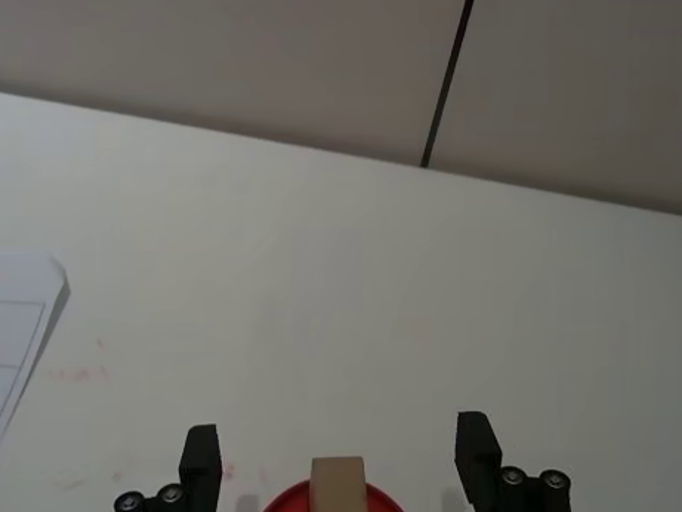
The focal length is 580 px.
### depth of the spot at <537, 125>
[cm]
roughly 32.4 cm

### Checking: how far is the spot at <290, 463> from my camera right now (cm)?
roughly 23.3 cm

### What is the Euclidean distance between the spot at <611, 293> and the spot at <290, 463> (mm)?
roughly 181 mm

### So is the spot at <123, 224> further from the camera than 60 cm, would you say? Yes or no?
no

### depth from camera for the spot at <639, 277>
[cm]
roughly 30.2 cm

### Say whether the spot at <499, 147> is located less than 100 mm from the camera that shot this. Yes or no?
no

